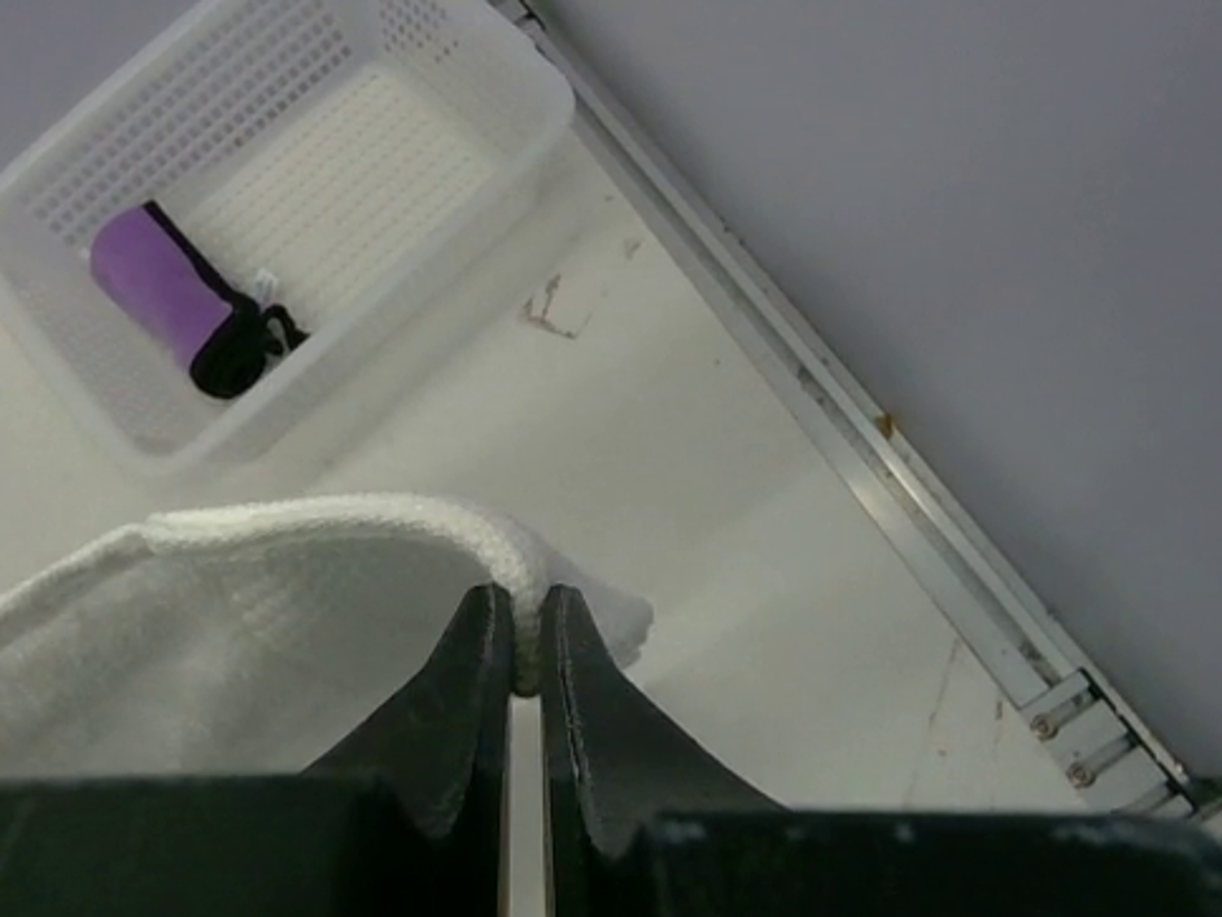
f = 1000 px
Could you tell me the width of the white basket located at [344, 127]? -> 0.349 metres
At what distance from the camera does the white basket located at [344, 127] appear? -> 0.725 metres
